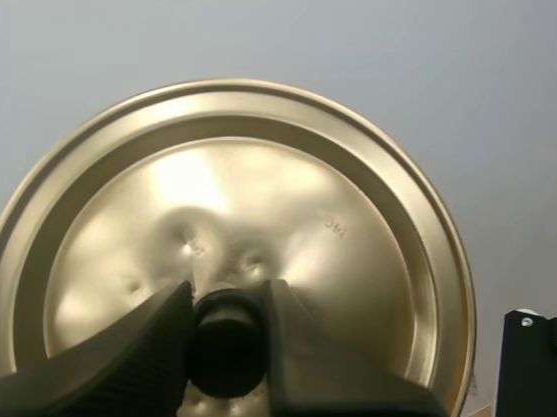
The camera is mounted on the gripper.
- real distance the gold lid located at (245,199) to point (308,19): 26.8 centimeters
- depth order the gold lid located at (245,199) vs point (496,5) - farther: point (496,5)
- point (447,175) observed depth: 43.6 centimeters
